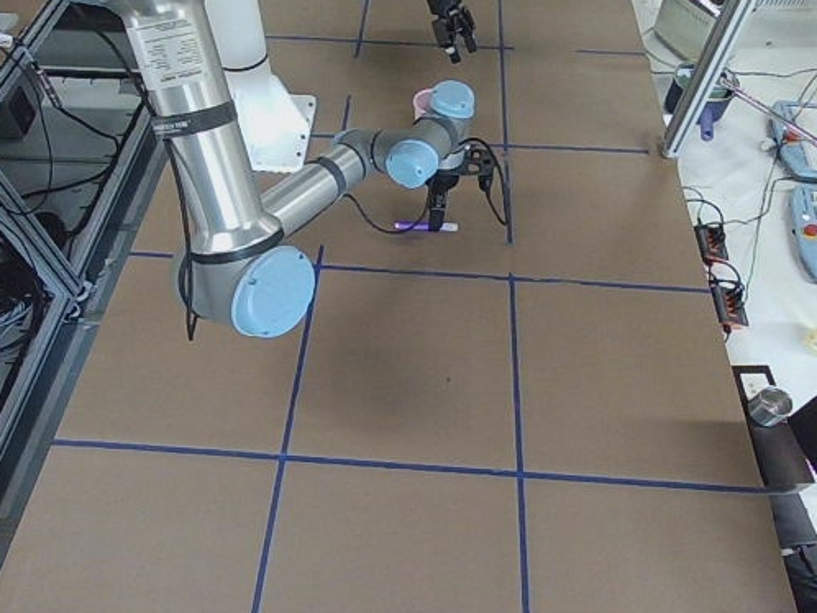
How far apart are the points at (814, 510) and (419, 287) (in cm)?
81.1
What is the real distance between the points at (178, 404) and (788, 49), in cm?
202.8
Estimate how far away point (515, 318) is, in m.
1.182
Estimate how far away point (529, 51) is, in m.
1.699
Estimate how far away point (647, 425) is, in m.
1.060
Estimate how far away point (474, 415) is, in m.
1.068
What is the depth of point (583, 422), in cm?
106.1
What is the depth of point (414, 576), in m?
0.919
